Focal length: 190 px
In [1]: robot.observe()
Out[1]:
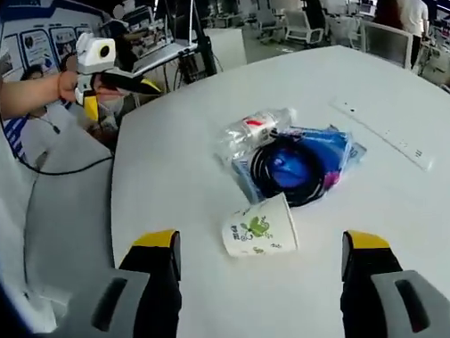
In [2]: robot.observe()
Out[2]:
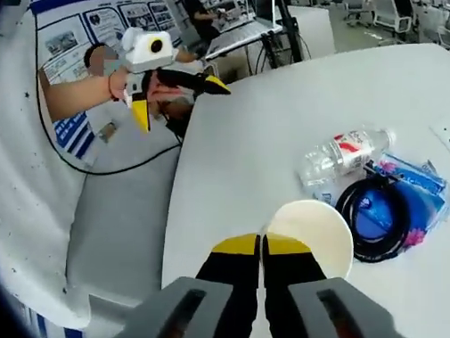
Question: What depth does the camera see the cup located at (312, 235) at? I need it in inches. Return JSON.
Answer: {"estimate_in": 4.5}

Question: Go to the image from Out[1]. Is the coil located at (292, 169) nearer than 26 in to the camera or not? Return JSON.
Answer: {"estimate": true}

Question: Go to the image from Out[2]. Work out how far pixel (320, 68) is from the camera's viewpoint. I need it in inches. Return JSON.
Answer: {"estimate_in": 18.6}

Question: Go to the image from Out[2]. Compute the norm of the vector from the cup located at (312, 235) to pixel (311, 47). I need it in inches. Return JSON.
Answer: {"estimate_in": 81.9}

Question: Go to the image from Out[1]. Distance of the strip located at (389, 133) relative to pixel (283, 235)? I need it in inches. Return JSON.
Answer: {"estimate_in": 13.4}

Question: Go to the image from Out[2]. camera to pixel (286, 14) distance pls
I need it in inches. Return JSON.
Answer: {"estimate_in": 19.7}

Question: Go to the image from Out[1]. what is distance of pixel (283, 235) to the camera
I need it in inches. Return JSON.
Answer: {"estimate_in": 7.3}

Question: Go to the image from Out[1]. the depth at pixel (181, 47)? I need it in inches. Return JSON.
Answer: {"estimate_in": 24.0}

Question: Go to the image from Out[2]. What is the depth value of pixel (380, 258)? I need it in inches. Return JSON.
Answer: {"estimate_in": 6.0}

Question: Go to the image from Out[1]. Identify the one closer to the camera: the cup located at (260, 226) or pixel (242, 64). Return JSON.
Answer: {"estimate": "cup located at (260, 226)"}

